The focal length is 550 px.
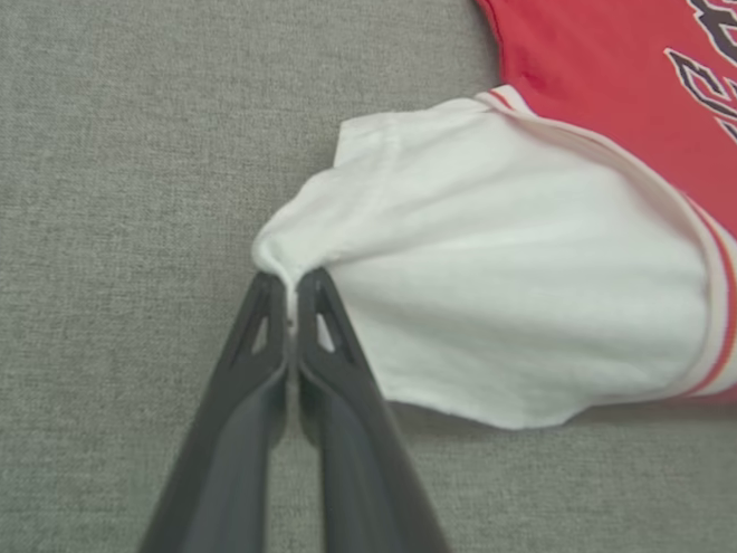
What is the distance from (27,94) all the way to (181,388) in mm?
112

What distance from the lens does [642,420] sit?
188 mm

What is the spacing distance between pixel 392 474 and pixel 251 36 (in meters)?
0.182

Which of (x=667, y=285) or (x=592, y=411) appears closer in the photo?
(x=667, y=285)

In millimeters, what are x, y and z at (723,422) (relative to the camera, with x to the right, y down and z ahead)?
(113, 47, 197)

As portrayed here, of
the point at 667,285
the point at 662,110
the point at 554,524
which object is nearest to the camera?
the point at 667,285

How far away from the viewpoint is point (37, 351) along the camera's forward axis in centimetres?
13.6

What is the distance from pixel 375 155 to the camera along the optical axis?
140mm

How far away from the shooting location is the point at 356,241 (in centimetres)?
11.3

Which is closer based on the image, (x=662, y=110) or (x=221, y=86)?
(x=221, y=86)

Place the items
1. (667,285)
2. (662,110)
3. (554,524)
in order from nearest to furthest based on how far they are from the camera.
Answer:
(667,285), (554,524), (662,110)

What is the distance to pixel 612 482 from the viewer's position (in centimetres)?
17.8

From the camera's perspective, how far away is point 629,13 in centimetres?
27.0

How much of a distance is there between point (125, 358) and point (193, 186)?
58 mm

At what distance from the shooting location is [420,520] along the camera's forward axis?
64 millimetres

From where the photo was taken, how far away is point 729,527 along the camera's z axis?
0.185m

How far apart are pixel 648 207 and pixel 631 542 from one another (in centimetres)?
9.8

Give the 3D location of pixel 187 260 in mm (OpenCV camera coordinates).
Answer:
(-54, -5, 158)

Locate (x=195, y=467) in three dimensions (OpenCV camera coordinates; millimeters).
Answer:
(-20, 22, 62)

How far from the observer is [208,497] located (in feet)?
0.195

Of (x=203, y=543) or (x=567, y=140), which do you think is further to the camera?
(x=567, y=140)

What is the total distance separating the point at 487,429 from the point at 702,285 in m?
0.067

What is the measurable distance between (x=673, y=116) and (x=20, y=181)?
0.248 m
